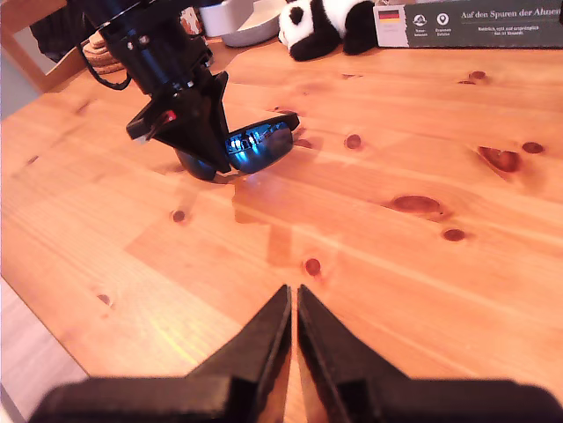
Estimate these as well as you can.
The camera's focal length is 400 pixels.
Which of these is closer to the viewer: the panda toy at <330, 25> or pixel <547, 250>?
Pixel <547, 250>.
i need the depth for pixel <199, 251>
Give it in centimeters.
~34.4cm.
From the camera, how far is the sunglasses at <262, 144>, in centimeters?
~37.4cm.
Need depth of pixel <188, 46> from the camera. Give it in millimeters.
~336mm.
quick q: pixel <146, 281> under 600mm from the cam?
Yep.
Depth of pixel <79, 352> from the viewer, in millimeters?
~301mm.
